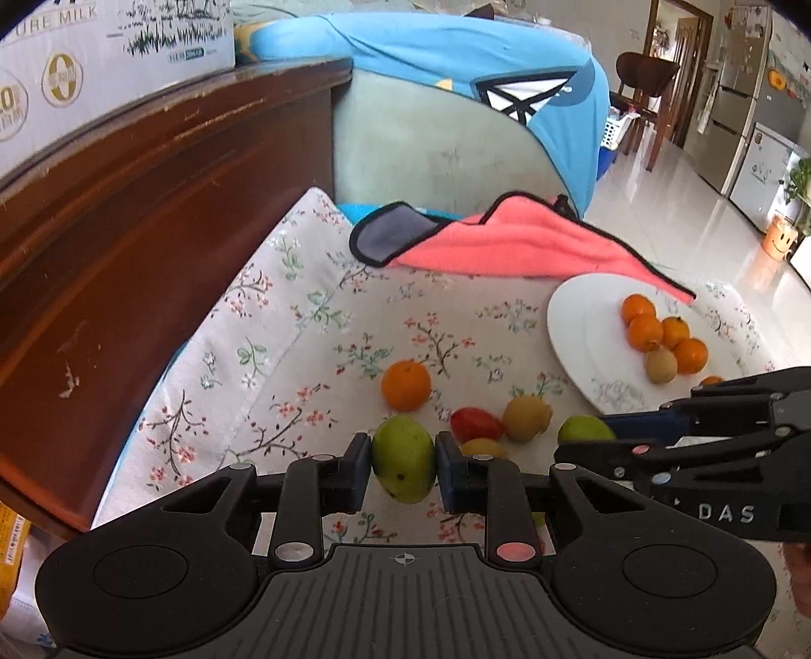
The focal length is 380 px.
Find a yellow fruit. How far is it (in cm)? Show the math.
Pixel: (527, 417)
Endpoints: (515, 397), (537, 434)
Span in the image = √((537 − 515)² + (434 − 397)²) = 43 px
Physical span ≈ 2.5 cm
Distance = focal length × physical span ÷ span in the image = 380 × 2.5 ÷ 43 = 22.1 cm
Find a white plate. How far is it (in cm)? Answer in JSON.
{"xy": [584, 323], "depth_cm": 28.5}
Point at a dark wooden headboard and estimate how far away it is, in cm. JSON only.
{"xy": [136, 223], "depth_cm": 15.4}
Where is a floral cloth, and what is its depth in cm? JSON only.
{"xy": [277, 378], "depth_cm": 24.0}
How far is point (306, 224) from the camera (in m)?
0.319
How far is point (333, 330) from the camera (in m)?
0.274
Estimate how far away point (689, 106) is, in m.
2.583
